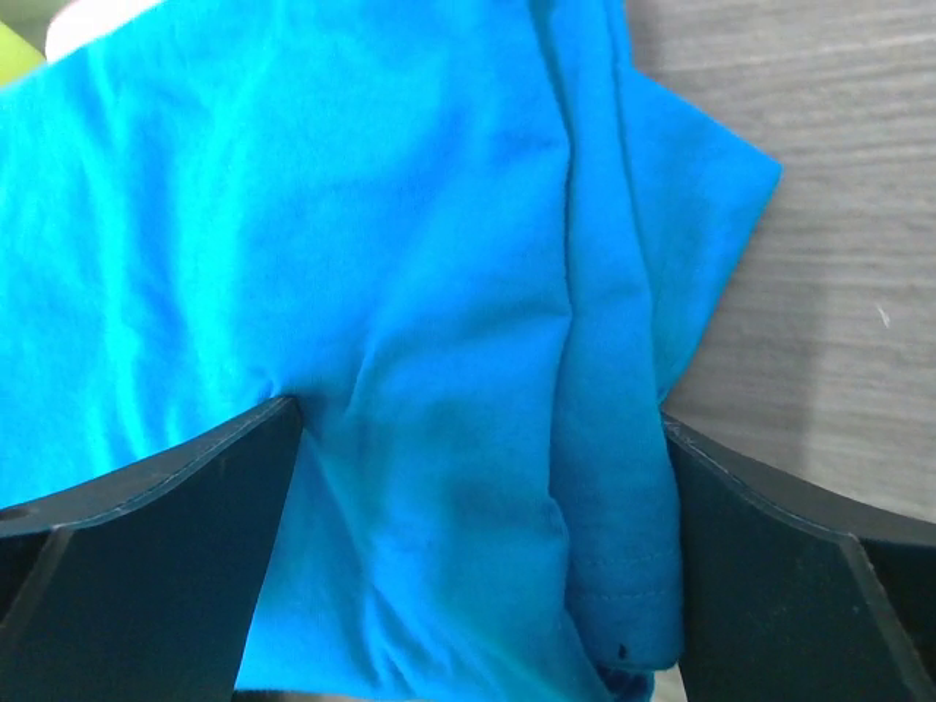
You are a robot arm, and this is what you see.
Relative to the jaws, the side-to-side position of the cloth @ (430, 220) is 0.006 m left.
